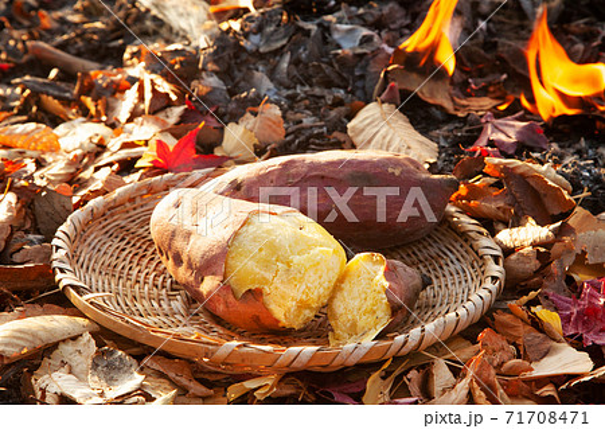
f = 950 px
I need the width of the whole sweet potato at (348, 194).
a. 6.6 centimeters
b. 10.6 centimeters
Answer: a
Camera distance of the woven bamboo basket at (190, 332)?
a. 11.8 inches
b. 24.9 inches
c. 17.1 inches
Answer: b
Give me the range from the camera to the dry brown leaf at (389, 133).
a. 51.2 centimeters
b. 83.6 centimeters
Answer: b
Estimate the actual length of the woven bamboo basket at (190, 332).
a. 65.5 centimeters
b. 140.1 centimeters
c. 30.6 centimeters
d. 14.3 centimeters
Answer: c
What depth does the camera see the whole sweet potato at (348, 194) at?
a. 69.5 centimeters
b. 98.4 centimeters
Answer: a
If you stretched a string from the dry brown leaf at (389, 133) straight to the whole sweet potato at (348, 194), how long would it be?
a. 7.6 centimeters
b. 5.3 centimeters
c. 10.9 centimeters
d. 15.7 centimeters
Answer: d
